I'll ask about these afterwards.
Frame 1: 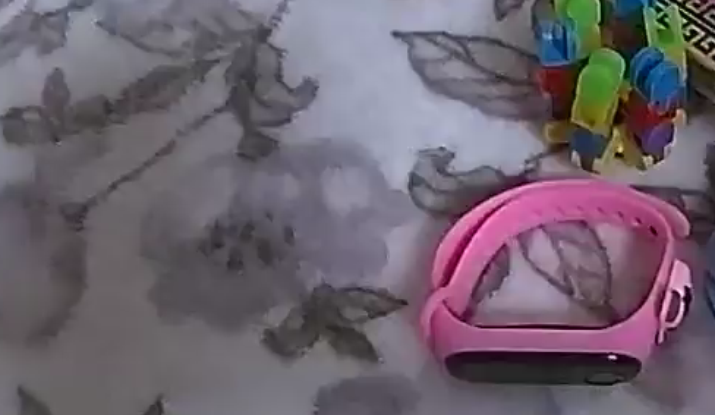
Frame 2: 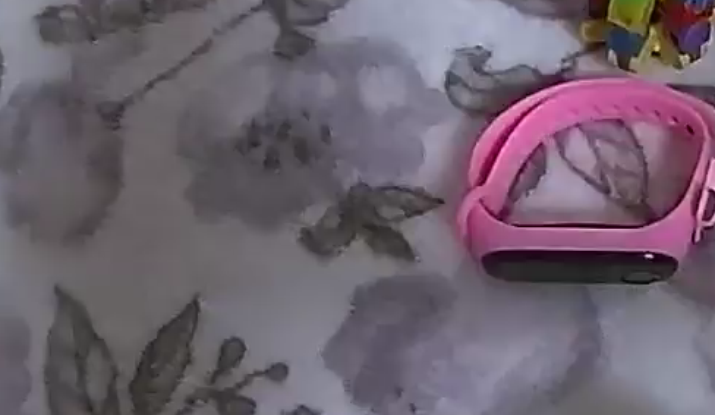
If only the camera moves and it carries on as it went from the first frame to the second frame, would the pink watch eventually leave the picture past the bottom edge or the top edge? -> the top edge
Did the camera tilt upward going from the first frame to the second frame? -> no
